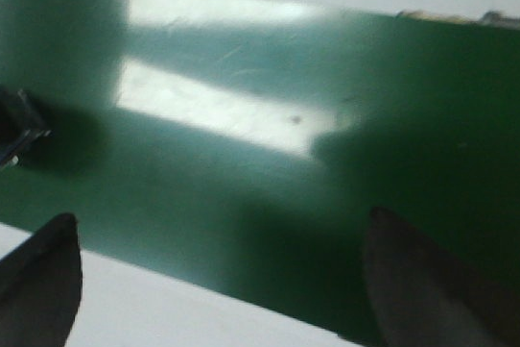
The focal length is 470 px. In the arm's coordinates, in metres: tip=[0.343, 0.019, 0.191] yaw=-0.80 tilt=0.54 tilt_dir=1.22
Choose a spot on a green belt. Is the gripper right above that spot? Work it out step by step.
Green belt: at (233, 140)
Spot straight below the gripper: (289, 213)
Gap right in the image ≈ -0.025 m
Gap up in the image ≈ 0.034 m
Image right, in the arm's axes = (cos(yaw), sin(yaw)) = (cos(-0.80), sin(-0.80)) = (0.697, -0.717)
Image up, in the arm's axes = (-sin(yaw), cos(yaw)) = (0.717, 0.697)
Move = gap right × image right + gap up × image up = -0.025 × (0.697, -0.717) + 0.034 × (0.717, 0.697) = (0.007, 0.042) m
Target = tip + move = (0.343, 0.019) + (0.007, 0.042) = (0.350, 0.061) m
Distance to move = √(0.007² + 0.042²) = 0.043 m
Lined up (within 0.02 m)? 0.043 ≥ 0.02, so no
